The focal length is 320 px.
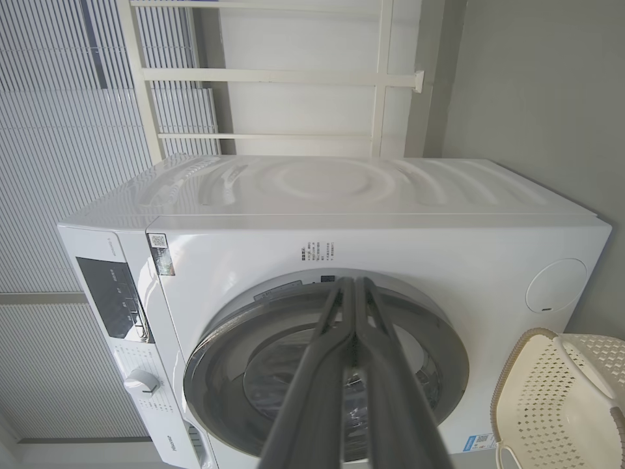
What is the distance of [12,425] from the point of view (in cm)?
205.2

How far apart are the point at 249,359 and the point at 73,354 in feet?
5.816

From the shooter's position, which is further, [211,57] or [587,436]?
[211,57]

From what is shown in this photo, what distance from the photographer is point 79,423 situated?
203.1 centimetres

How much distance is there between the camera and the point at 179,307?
474mm

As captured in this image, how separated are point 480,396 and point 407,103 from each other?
2.988 ft

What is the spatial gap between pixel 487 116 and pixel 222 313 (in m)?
0.747

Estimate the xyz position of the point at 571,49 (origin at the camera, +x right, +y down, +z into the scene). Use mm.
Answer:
(437, -314, 483)

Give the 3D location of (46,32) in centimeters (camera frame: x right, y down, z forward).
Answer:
(-89.6, -67.9, 109.6)

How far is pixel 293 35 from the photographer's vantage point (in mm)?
1007

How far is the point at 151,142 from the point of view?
1.085 m

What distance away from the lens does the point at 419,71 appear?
0.967 meters

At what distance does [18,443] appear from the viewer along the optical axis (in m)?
2.109

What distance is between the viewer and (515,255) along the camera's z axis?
1.390 feet

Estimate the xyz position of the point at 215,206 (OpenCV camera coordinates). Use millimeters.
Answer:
(-142, -40, 475)

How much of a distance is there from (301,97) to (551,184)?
80.6 cm

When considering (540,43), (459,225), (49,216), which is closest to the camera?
(459,225)

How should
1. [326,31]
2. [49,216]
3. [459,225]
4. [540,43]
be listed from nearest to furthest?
1. [459,225]
2. [540,43]
3. [326,31]
4. [49,216]

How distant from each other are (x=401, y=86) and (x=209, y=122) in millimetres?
660

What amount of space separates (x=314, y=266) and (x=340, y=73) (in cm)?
77.8

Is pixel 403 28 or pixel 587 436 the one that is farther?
pixel 403 28

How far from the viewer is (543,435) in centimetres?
51.0
